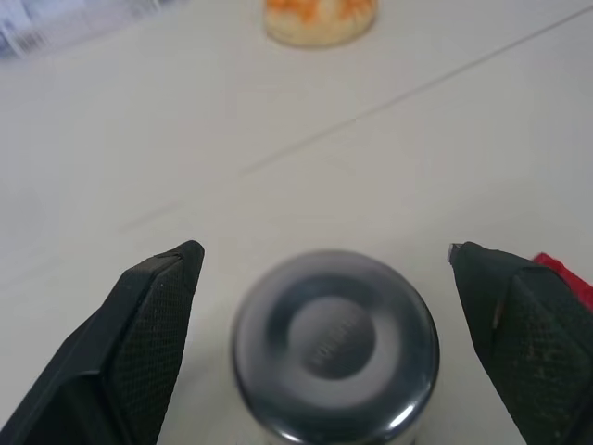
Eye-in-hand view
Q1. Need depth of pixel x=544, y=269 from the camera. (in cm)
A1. 7.4 cm.

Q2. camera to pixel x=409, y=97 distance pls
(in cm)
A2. 26.0 cm.

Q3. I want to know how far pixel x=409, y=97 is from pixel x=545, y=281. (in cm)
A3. 21.8 cm.

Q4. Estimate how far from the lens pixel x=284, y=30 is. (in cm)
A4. 31.0 cm.

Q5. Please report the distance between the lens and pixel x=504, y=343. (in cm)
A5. 7.4 cm.

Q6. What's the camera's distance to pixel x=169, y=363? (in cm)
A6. 7.5 cm.

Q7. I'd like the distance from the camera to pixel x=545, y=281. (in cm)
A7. 7.0 cm.

